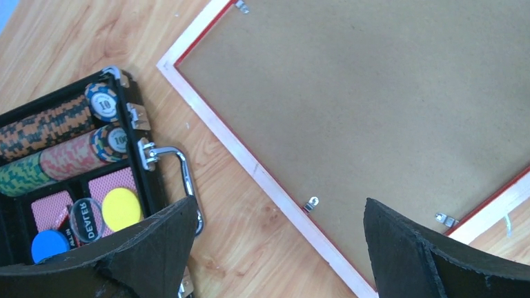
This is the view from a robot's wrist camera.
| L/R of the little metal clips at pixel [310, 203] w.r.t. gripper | right |
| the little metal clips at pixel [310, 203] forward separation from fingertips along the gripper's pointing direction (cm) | 8.1 |
